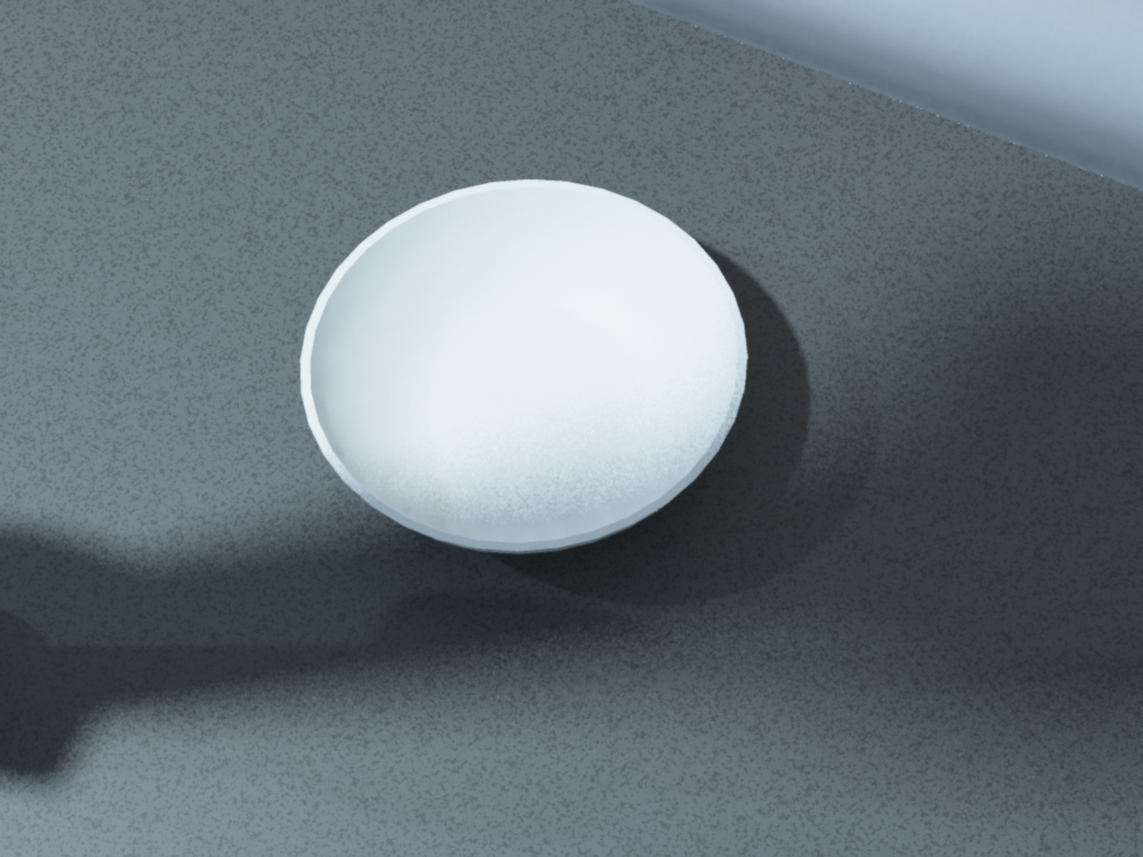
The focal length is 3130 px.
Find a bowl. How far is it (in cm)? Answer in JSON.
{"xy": [523, 366], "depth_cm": 105.4}
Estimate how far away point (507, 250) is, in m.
1.06
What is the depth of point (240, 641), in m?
1.01
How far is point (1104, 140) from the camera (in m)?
0.55
